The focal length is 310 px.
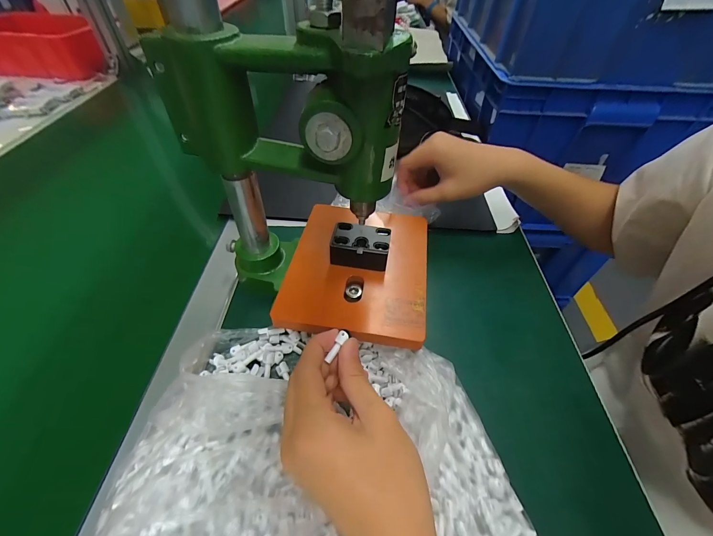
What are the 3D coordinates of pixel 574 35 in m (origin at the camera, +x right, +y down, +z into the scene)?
(0.325, -0.345, 0.467)

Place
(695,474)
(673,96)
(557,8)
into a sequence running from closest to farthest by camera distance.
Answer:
(695,474) → (557,8) → (673,96)

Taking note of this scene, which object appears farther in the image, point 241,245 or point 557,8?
point 557,8

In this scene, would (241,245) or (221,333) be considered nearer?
(221,333)

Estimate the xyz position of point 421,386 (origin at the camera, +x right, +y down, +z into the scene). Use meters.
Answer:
(0.050, 0.091, 0.243)

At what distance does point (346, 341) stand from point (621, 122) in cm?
61.6

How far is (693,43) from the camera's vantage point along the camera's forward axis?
0.45 m

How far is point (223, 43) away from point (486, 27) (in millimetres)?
668

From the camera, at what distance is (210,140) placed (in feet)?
0.72

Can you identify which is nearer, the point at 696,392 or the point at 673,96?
the point at 696,392

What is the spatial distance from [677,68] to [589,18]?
0.16 m

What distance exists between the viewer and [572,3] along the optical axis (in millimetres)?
443

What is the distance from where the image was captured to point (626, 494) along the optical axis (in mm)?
223

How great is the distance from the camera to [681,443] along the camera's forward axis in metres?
0.24

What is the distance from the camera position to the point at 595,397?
267 mm

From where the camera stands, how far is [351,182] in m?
0.22

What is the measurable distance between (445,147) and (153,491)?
1.240 feet

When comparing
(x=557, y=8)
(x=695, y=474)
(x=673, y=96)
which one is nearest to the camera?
(x=695, y=474)

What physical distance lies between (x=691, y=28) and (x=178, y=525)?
2.619 feet

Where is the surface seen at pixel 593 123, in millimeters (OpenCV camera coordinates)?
(397, -242, 525)

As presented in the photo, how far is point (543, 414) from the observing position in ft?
0.89

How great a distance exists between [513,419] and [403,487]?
0.15 meters

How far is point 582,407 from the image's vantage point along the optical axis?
0.868 ft
